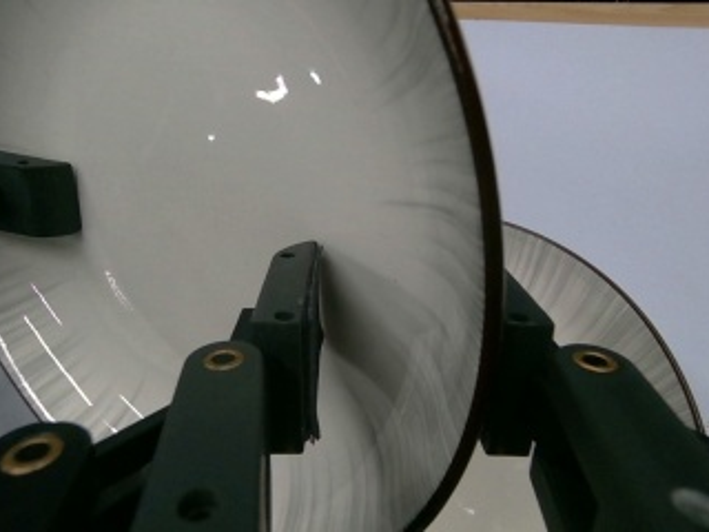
Guess how far pixel <156, 209> is from the lens. (in inches) A rough figure will do.
Approximately 6 in.

Compare pixel <58, 349> with pixel <477, 318>: which one is closer to the camera?
Closer: pixel <477, 318>

The held plate @ <202, 165> is how far from the camera, in inches? A rough figure will do.
5 in.

